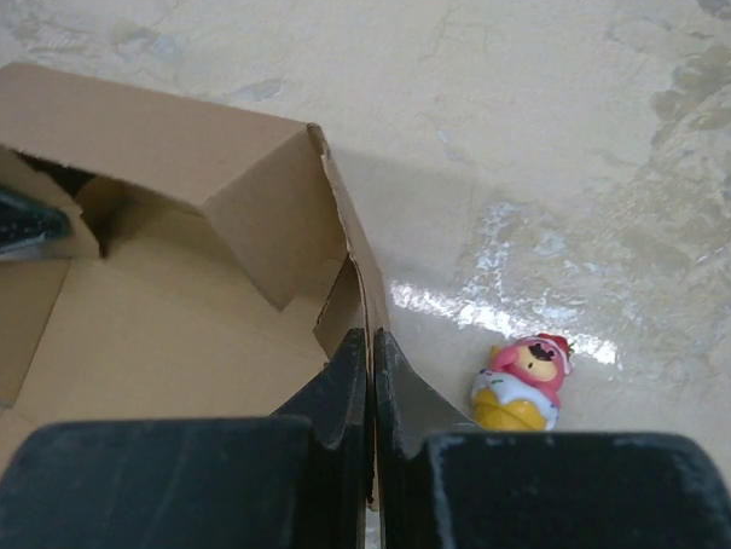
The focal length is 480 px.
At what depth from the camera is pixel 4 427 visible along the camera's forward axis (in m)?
0.273

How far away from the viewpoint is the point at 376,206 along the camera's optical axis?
0.909ft

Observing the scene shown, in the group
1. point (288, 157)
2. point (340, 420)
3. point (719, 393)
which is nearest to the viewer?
point (340, 420)

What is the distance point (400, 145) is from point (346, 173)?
3.6 centimetres

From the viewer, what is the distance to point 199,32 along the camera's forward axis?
1.033 ft

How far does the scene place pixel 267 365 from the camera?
0.250 metres

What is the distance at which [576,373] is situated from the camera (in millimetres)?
246

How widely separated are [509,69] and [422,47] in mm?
55

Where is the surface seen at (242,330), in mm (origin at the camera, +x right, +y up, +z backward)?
(-66, -30, -256)

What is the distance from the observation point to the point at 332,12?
1.001 feet

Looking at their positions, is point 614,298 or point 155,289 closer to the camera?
point 614,298

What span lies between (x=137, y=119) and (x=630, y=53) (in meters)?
0.269

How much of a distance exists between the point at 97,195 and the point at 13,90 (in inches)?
2.67

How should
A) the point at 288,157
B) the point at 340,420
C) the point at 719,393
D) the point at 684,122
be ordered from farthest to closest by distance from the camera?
the point at 684,122, the point at 719,393, the point at 288,157, the point at 340,420

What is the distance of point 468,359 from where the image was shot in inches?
10.02

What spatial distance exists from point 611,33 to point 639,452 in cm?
31.9

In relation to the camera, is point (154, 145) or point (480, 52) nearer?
point (154, 145)

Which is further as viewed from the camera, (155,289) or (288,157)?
(155,289)

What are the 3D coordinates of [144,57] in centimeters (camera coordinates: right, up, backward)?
(-14.6, 14.3, -31.6)

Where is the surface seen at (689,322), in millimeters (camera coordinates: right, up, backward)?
(171, -25, -244)

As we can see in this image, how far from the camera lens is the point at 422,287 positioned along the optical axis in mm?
265

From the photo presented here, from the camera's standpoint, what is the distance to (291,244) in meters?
0.173

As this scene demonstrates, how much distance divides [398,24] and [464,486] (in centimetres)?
31.7
